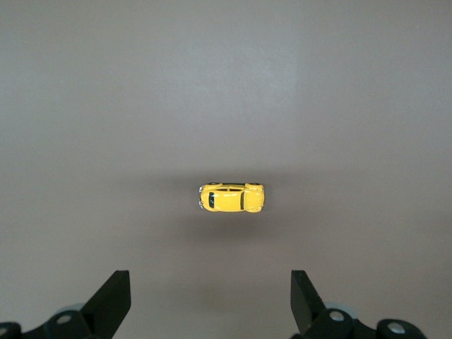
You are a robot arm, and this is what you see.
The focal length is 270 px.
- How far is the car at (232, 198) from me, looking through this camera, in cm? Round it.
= 44
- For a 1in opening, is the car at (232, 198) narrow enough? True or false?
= false
